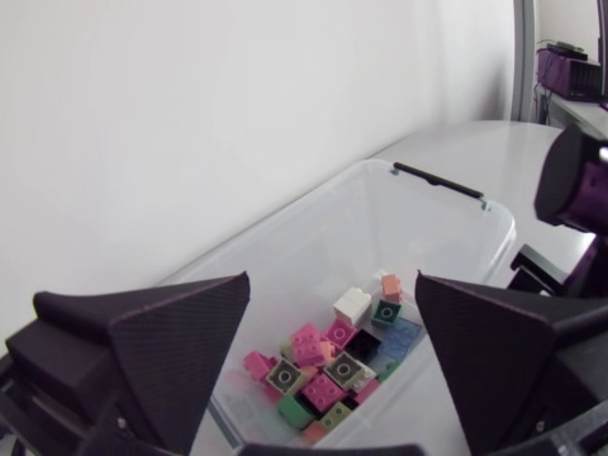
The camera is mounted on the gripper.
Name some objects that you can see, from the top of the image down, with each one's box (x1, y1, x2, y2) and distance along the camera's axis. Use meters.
1. clear plastic bin: [166, 160, 514, 450]; 0.362 m
2. pink toy brick: [381, 275, 402, 303]; 0.355 m
3. white toy brick: [333, 288, 371, 327]; 0.345 m
4. dark green toy brick: [371, 300, 402, 327]; 0.342 m
5. blue toy brick: [379, 318, 422, 361]; 0.298 m
6. pink toy brick: [323, 319, 356, 350]; 0.326 m
7. pink toy brick: [290, 323, 320, 346]; 0.324 m
8. pink toy brick: [293, 339, 324, 366]; 0.289 m
9. pink toy brick: [243, 351, 275, 381]; 0.268 m
10. pink toy brick: [303, 374, 346, 412]; 0.248 m
11. dark green toy brick: [276, 395, 314, 429]; 0.230 m
12. light green toy brick: [319, 402, 352, 431]; 0.226 m

